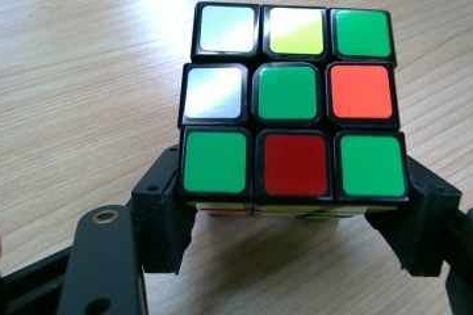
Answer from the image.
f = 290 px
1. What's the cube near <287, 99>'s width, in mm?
16 millimeters
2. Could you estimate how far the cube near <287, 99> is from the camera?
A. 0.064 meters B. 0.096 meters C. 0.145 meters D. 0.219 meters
A
